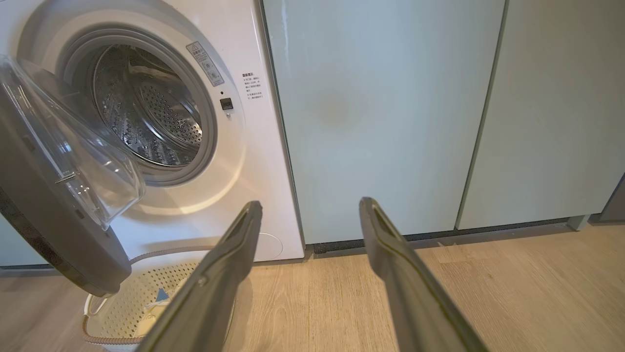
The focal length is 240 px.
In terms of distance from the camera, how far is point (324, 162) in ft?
1.77

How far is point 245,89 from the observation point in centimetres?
45.6

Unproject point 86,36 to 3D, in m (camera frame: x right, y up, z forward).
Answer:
(-0.416, 0.254, 0.418)

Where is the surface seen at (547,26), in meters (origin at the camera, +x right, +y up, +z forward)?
(0.425, 0.269, 0.408)

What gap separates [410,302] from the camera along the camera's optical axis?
0.07 metres

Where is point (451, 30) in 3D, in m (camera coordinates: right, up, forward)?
(0.245, 0.254, 0.414)

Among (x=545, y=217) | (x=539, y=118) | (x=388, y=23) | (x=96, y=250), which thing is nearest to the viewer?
(x=96, y=250)

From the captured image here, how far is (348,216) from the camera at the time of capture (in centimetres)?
62.1

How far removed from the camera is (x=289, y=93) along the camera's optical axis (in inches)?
18.22

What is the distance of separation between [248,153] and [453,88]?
43.7 cm

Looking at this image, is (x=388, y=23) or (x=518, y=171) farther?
(x=518, y=171)

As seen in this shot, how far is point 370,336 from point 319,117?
1.601 feet

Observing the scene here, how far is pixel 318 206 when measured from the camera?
60.2 cm

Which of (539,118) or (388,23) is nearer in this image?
(388,23)

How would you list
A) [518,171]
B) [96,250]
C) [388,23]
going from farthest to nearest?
[518,171] > [388,23] > [96,250]

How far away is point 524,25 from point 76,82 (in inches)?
34.11

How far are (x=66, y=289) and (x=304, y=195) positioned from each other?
859mm

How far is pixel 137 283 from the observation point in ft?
1.98

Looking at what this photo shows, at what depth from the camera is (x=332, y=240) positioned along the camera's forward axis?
66.3 centimetres

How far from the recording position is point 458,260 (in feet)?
2.18

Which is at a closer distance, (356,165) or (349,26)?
(349,26)

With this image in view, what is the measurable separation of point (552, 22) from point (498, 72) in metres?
0.12

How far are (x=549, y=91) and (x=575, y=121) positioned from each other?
4.49 inches
